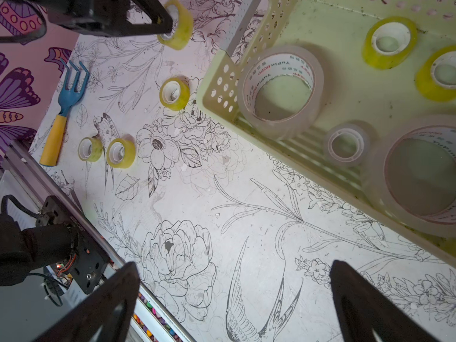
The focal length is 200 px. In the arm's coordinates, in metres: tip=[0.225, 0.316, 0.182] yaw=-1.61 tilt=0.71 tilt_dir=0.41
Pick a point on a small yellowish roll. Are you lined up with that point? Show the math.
Small yellowish roll: at (174, 92)
Going straight down, the gripper lands at: (283, 226)
Offset right in the picture ≈ -0.172 m
Offset up in the picture ≈ 0.192 m
Picture right, in the arm's axes = (cos(yaw), sin(yaw)) = (cos(-1.61), sin(-1.61)) = (-0.039, -0.999)
Picture up, in the arm's axes = (-sin(yaw), cos(yaw)) = (0.999, -0.039)
Move = offset right × picture right + offset up × picture up = -0.172 × (-0.039, -0.999) + 0.192 × (0.999, -0.039) = (0.199, 0.164) m
Goal = tip + move = (0.225, 0.316) + (0.199, 0.164) = (0.424, 0.480) m
Length of the move = √(0.199² + 0.164²) = 0.258 m
Lined up (within 0.02 m)? 0.258 ≥ 0.02, so no
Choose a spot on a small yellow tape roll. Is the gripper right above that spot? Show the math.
Small yellow tape roll: at (382, 54)
Going straight down, the gripper lands at: (283, 226)
Offset right in the picture ≈ 0.114 m
Offset up in the picture ≈ 0.179 m
Picture right, in the arm's axes = (cos(yaw), sin(yaw)) = (cos(-1.61), sin(-1.61)) = (-0.039, -0.999)
Picture up, in the arm's axes = (-sin(yaw), cos(yaw)) = (0.999, -0.039)
Move = offset right × picture right + offset up × picture up = 0.114 × (-0.039, -0.999) + 0.179 × (0.999, -0.039) = (0.174, -0.121) m
Goal = tip + move = (0.225, 0.316) + (0.174, -0.121) = (0.399, 0.195) m
Length of the move = √(0.174² + (-0.121)²) = 0.212 m
Lined up (within 0.02 m)? 0.212 ≥ 0.02, so no
